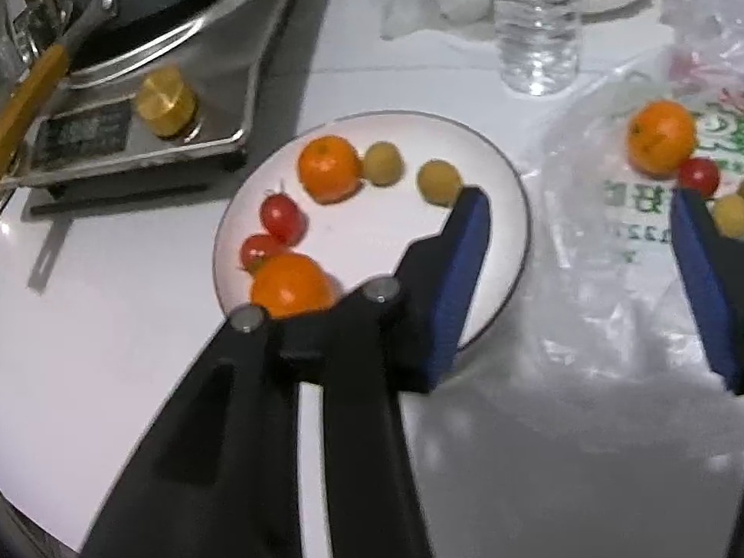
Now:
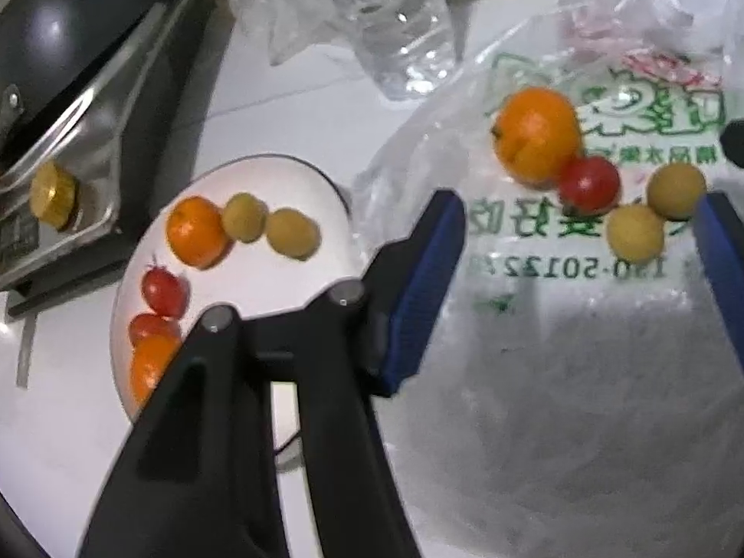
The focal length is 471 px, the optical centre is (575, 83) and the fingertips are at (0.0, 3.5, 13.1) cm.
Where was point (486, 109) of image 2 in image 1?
[614, 112]
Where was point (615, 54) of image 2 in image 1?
[717, 88]
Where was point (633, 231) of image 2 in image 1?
[735, 214]
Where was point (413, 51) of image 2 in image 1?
[559, 55]
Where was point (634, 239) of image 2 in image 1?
[736, 220]
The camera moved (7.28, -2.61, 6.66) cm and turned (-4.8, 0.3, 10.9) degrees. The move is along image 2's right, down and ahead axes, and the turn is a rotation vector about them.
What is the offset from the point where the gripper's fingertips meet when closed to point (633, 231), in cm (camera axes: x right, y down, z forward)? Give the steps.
Match in image 1: (735, 214)
Lens distortion: too large to triangulate
Estimated depth ≈ 17.9 cm
Right of the camera ≈ 2.3 cm
Down from the camera ≈ 5.9 cm
Offset = (right, down, depth) − fingertips = (2.3, 5.9, 17.9) − (0.0, 3.5, 13.1) = (2.3, 2.4, 4.8) cm
Would the fingertips close on that exact spot? no
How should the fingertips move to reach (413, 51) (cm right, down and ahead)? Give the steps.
Match in image 1: (559, 55)
Lens distortion: small
Corrected for the turn = (559, 55) rotated by (4.8, -0.3, -10.9) degrees = (548, 19)
Disparity in x = 548 − 413 = 135 px
Pixels from centre = 548 − 575 = -27 px
Depth = (focal length × move right − pixels from centre × move ahead) ÷ disparity = (471 × 7.28 − (-27) × 6.66) ÷ 135 = (3428.88 − (-179.82)) ÷ 135 = 3608.7 ÷ 135 = 26.7 cm
Right of the camera ≈ -9.6 cm
Down from the camera ≈ -1.9 cm
Offset = (right, down, depth) − fingertips = (-9.6, -1.9, 26.7) − (0.0, 3.5, 13.1) = (-9.6, -5.4, 13.6) cm
Would the fingertips close on that exact spot? no
